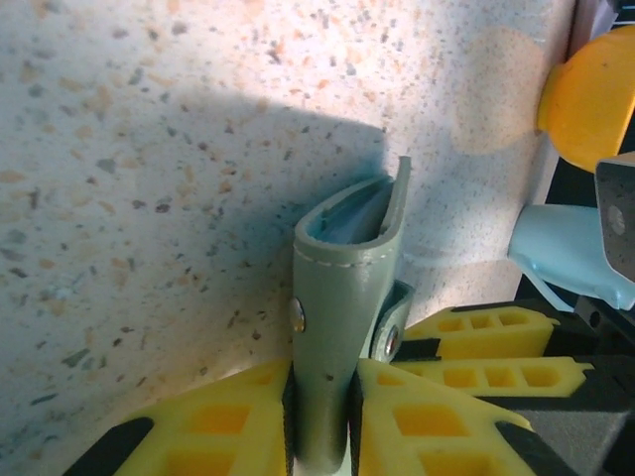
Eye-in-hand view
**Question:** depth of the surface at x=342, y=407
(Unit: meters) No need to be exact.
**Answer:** I'd estimate 0.08m.

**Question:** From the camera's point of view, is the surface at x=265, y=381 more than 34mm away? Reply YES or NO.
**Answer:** YES

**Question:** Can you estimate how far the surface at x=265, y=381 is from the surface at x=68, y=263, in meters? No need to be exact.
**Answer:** 0.04m or so.

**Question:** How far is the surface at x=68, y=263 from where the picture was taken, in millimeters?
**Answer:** Roughly 61mm from the viewpoint.

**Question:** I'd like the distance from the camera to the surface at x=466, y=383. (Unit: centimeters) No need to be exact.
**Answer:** Looks like 12cm.

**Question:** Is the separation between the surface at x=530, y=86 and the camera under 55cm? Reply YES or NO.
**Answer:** YES

